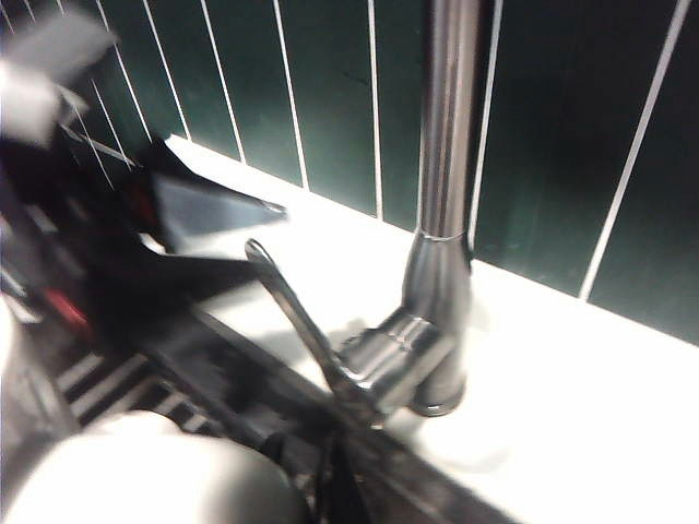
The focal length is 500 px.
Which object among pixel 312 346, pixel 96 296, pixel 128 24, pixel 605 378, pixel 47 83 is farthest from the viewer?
pixel 128 24

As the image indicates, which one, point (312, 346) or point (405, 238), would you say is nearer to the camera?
point (312, 346)

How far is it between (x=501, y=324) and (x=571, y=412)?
0.071 meters

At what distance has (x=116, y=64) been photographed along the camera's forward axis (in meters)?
0.505

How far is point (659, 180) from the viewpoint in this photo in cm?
24.7

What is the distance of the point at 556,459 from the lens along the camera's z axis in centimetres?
30.1

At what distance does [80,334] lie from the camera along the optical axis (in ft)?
0.681

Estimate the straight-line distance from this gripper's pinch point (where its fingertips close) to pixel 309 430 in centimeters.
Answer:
22.8

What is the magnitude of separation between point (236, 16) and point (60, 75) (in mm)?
219

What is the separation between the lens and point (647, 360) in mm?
294

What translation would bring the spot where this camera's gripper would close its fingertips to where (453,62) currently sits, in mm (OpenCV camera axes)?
(45, -110, 89)

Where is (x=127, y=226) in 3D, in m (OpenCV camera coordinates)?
(-0.118, -0.018, 0.258)

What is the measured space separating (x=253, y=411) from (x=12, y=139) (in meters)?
0.212

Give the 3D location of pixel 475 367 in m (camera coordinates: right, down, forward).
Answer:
(0.085, 0.076, 0.352)

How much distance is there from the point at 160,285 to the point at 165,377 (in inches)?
7.35

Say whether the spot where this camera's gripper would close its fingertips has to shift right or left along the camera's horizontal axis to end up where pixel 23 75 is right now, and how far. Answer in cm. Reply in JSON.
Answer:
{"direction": "left", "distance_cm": 10.1}

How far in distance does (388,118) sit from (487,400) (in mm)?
198

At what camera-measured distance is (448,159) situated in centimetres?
21.0

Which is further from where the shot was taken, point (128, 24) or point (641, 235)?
point (128, 24)

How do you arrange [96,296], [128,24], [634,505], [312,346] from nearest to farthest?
[96,296], [312,346], [634,505], [128,24]

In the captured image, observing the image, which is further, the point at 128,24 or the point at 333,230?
the point at 128,24

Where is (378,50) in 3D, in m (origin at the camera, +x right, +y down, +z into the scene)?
(0.014, -0.127, 0.302)

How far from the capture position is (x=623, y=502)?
279mm

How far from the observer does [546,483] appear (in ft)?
0.953

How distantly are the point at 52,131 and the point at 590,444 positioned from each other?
12.78 inches

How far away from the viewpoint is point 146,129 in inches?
21.29

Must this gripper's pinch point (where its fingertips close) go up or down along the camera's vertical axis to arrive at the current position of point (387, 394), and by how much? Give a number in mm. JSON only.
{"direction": "down", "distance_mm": 30}
